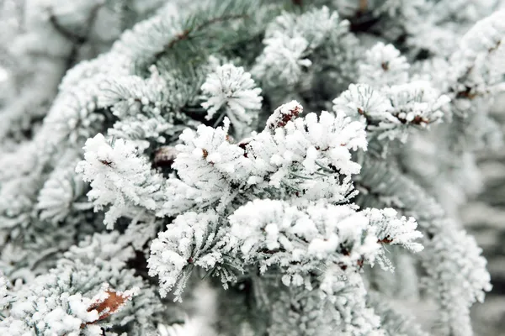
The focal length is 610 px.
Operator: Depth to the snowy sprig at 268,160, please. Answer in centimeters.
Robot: 39.6
